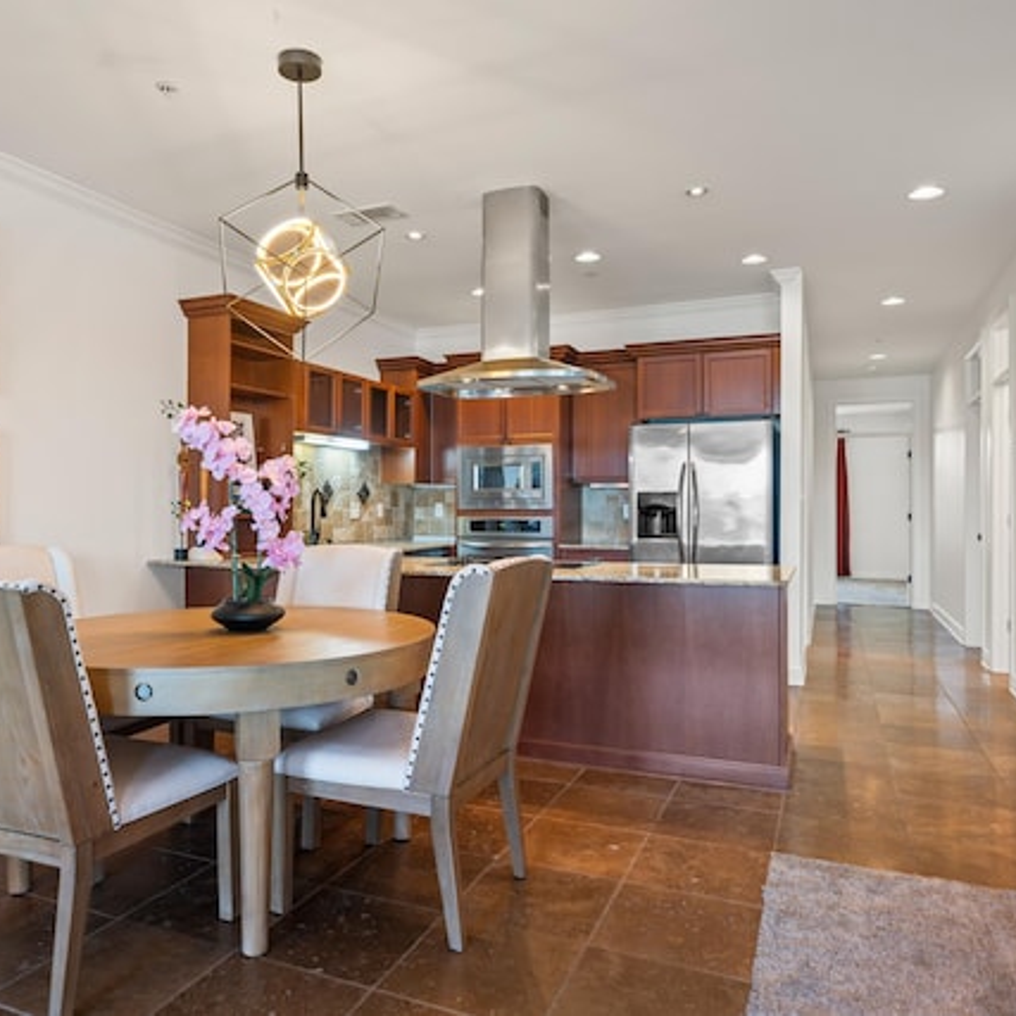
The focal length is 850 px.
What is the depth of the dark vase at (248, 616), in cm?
245.7
